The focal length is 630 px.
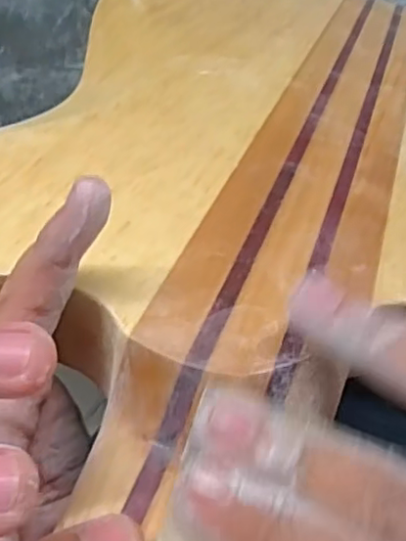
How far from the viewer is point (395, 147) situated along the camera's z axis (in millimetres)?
265

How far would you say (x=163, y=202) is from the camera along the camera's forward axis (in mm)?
209

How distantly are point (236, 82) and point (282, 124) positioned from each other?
0.137ft

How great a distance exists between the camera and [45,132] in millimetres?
227

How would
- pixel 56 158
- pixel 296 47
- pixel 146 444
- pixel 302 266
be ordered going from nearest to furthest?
pixel 146 444, pixel 302 266, pixel 56 158, pixel 296 47

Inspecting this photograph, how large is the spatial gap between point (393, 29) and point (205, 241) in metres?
0.275

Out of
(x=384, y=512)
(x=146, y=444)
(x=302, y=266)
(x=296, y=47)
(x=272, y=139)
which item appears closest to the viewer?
(x=384, y=512)

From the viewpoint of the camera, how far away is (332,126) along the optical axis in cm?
27.1

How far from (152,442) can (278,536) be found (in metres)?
0.039

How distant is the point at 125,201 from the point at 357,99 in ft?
0.487

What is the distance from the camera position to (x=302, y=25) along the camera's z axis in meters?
0.370

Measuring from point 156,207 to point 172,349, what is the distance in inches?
2.40

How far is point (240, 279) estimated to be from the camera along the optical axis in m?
0.185

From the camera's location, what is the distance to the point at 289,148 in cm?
24.9

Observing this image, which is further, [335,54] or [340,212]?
[335,54]

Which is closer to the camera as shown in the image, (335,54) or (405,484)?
(405,484)

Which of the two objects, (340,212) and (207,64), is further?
(207,64)

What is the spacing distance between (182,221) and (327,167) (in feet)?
0.235

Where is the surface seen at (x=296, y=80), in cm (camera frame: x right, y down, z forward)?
(4.6, -9.3, 30.5)

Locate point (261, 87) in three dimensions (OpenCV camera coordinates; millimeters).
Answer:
(27, -85, 290)

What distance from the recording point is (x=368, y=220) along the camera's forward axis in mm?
218

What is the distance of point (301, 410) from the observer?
0.160m

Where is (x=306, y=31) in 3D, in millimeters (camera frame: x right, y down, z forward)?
(61, -140, 364)
